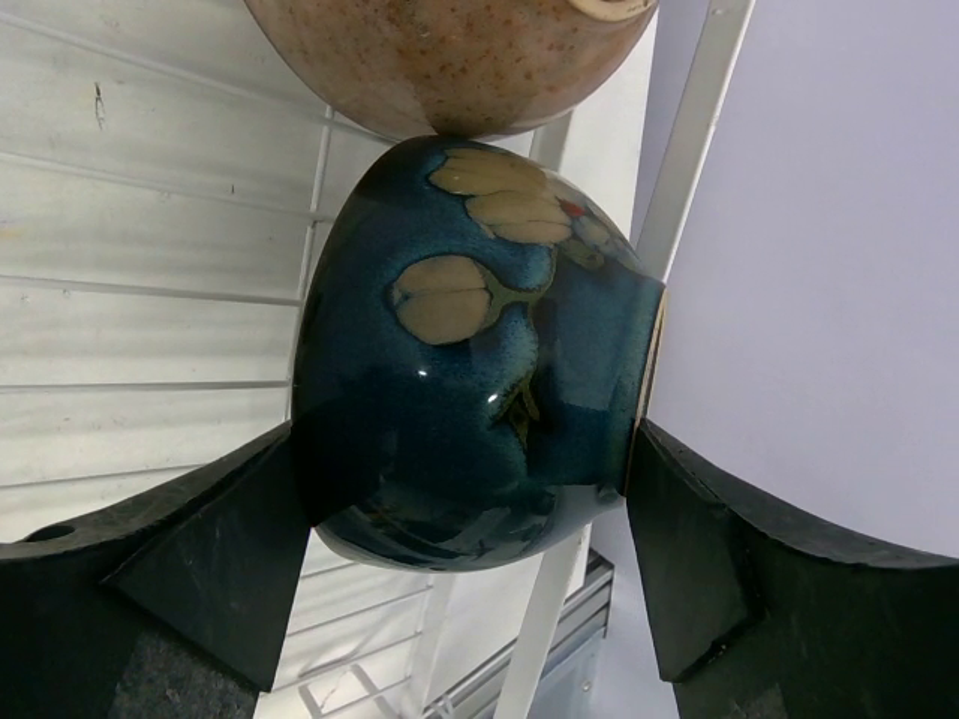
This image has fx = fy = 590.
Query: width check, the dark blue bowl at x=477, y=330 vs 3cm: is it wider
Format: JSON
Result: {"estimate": true}
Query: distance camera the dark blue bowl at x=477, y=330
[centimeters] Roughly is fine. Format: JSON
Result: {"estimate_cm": 11}
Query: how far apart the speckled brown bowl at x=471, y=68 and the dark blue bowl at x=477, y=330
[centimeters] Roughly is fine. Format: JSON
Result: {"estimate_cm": 7}
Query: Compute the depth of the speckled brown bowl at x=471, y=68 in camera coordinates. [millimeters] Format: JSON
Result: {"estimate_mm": 136}
